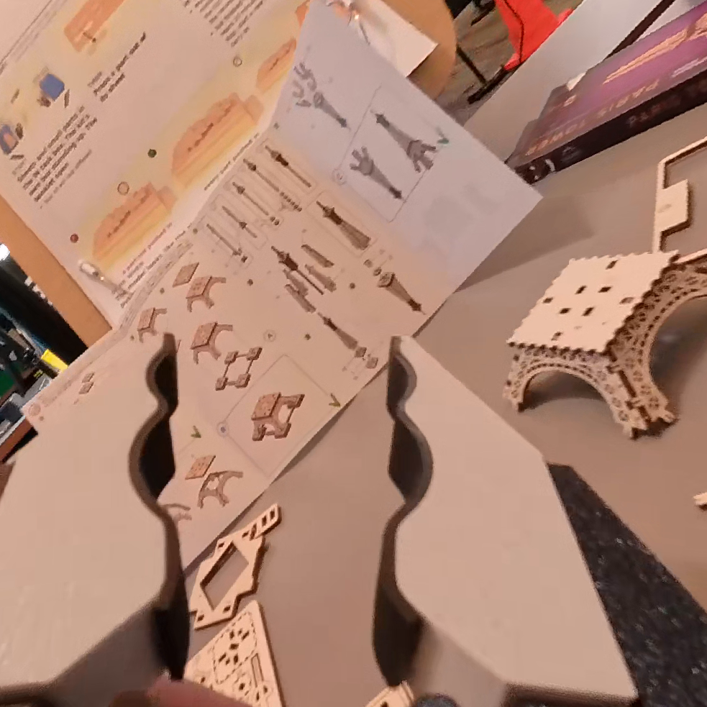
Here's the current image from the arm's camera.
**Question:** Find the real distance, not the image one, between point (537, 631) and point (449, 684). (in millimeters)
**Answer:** 12mm

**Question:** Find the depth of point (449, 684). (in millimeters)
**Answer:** 67mm

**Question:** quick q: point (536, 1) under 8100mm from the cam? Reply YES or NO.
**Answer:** YES

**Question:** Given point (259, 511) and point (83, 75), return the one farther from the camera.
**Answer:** Point (83, 75)

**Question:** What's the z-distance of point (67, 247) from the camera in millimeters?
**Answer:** 426mm

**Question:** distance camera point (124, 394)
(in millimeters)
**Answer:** 105mm

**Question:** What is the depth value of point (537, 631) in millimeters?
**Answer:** 69mm

